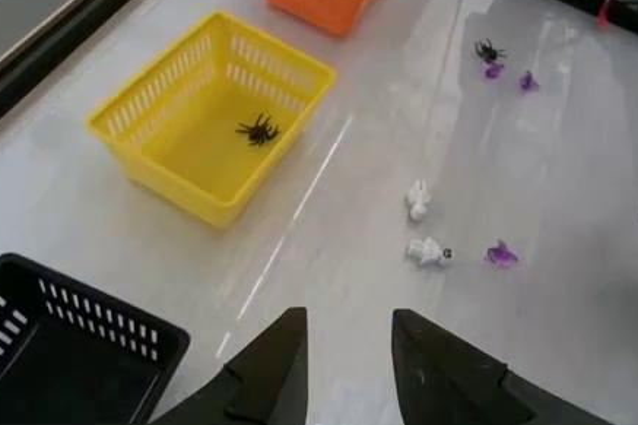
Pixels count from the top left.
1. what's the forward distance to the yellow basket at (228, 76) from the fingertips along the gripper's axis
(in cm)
~32.6 cm.
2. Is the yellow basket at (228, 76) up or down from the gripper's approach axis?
Up.
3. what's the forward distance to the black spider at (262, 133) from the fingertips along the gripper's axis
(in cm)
~29.3 cm.
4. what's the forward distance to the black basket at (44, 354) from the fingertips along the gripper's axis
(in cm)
~14.2 cm.
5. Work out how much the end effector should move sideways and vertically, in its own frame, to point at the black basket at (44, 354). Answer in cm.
16.6 cm left, 9.8 cm down.
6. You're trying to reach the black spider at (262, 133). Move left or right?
Left.
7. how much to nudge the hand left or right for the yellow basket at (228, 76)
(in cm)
7.9 cm left.
